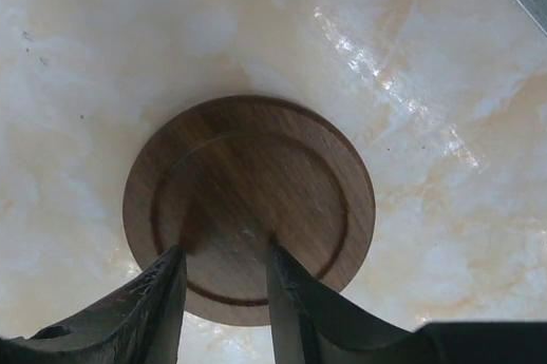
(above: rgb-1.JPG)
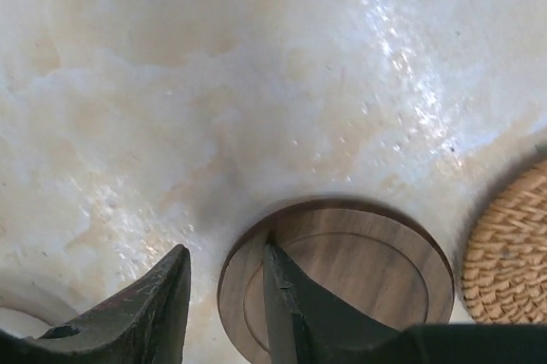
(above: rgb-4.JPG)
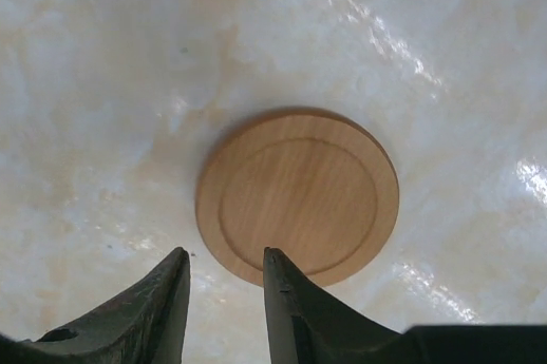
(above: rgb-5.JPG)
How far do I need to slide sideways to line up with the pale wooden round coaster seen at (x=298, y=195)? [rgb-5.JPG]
Right: 31 mm
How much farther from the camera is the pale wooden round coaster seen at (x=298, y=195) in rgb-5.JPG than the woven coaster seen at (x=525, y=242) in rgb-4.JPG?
46 mm
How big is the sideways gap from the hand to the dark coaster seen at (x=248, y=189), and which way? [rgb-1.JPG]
Right: 8 mm
